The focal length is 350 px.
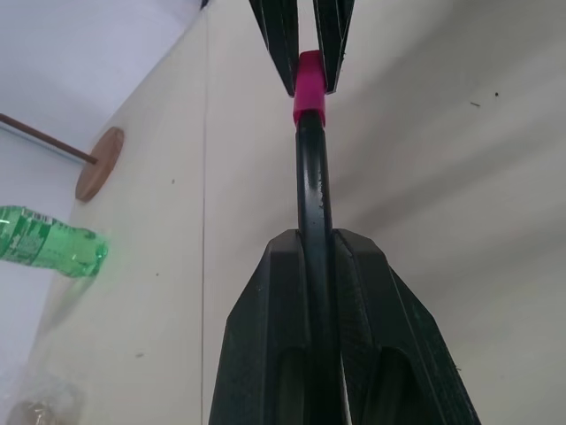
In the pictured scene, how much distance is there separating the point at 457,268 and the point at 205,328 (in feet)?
0.615

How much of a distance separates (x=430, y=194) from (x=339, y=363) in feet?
0.413

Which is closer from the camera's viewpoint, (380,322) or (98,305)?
(380,322)

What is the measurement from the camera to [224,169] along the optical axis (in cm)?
33.7

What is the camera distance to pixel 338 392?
71mm

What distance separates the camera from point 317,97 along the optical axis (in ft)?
0.381

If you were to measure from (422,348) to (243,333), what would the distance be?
0.032 meters

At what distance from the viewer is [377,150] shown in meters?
0.209

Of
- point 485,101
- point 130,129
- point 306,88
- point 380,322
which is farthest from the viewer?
point 130,129

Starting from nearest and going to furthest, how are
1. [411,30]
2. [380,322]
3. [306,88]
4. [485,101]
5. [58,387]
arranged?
[380,322]
[306,88]
[485,101]
[411,30]
[58,387]

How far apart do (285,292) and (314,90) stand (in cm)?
7.6

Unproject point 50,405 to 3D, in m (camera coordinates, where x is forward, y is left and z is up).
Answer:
(0.373, 0.252, -0.208)

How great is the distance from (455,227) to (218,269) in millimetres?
184

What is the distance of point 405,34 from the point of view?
229mm

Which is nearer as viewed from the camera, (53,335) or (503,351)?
(503,351)

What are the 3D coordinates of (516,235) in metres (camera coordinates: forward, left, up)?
(0.142, -0.095, -0.009)

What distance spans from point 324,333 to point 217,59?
461mm

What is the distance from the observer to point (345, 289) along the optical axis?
0.245 feet

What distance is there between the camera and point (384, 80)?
0.227 metres

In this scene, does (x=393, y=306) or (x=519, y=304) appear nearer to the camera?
(x=393, y=306)

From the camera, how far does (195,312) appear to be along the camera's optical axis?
0.925 ft

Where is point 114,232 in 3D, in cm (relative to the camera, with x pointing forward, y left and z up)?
(47.9, 23.3, -2.7)

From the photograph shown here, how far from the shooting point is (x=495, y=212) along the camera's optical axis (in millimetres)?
151
